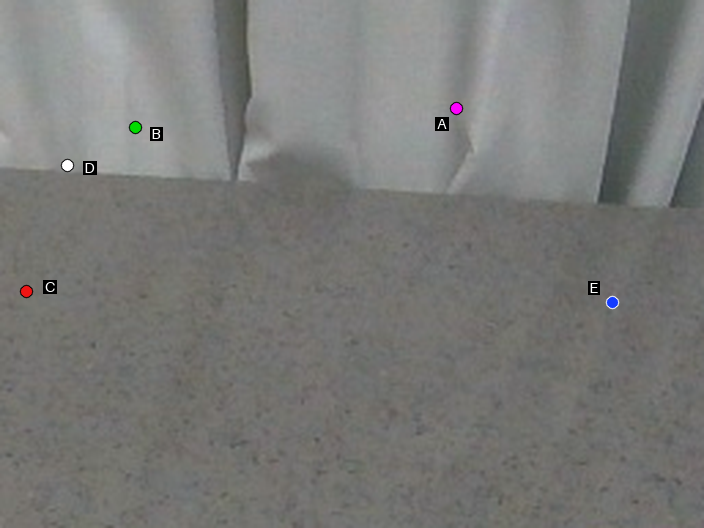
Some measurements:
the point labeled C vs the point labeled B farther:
the point labeled B
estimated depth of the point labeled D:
670 mm
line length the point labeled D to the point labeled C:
128 mm
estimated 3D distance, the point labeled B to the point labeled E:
296 mm
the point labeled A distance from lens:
691 mm
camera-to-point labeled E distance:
657 mm
